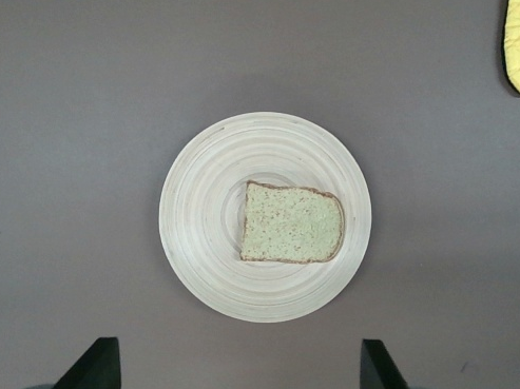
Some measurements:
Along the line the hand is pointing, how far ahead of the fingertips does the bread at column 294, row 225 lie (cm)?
43.0
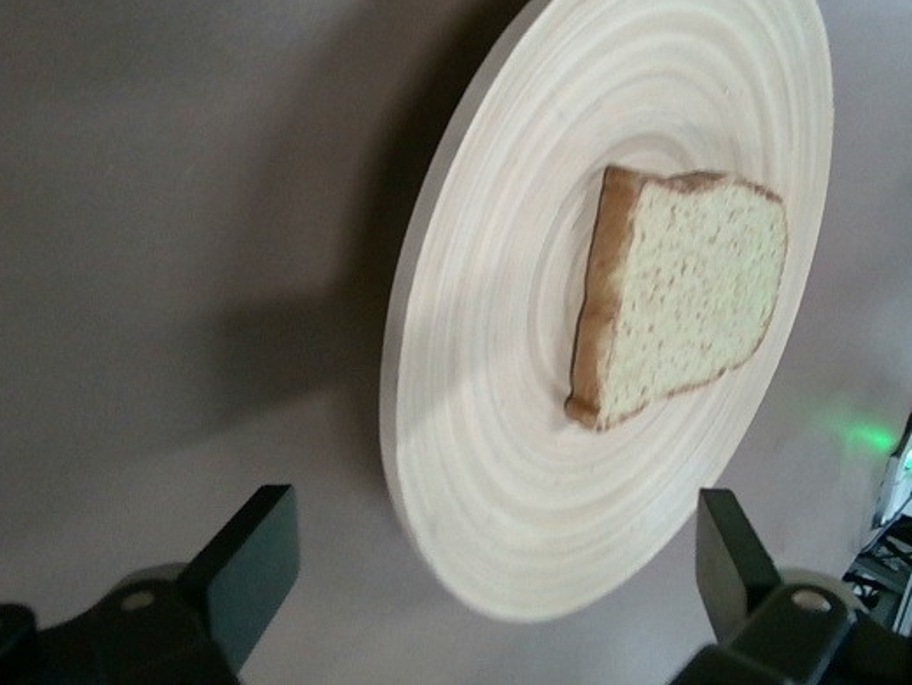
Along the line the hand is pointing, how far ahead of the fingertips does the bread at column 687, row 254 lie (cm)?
16.0
